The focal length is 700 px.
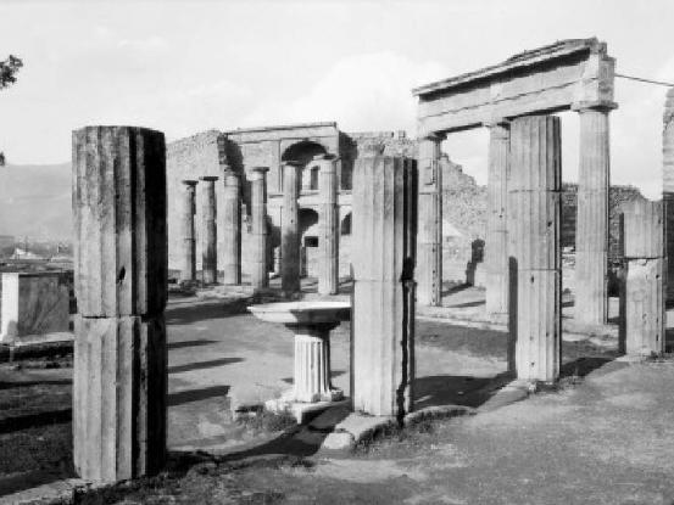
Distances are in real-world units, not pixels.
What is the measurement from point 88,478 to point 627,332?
28.6 ft

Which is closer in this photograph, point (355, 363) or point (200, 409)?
point (355, 363)

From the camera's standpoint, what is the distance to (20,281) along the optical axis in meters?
12.5

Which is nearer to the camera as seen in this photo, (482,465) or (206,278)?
(482,465)

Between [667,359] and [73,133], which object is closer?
[73,133]

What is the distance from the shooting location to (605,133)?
553 inches

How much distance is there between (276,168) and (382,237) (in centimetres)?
3066

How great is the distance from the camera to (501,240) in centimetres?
1595

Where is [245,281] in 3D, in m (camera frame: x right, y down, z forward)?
(-3.64, 1.17, 28.13)

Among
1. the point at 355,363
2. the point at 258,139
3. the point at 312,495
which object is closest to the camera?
the point at 312,495

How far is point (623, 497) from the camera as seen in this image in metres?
5.35

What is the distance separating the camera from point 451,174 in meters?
31.8

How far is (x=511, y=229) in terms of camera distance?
31.8 ft

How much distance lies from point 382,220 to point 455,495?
301 centimetres

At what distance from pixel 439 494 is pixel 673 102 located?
1810cm

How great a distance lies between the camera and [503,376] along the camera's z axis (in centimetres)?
970

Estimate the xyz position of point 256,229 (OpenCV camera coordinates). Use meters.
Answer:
(-2.59, -0.75, 22.72)

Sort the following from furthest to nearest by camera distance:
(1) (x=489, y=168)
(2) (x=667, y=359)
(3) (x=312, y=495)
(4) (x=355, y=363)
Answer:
(1) (x=489, y=168), (2) (x=667, y=359), (4) (x=355, y=363), (3) (x=312, y=495)

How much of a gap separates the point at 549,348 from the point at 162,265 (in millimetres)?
5674

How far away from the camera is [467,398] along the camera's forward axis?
875 cm

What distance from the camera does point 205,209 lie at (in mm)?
25877

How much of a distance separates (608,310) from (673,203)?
21.0 feet

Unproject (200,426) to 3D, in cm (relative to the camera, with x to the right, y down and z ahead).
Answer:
(-156, 199, 808)
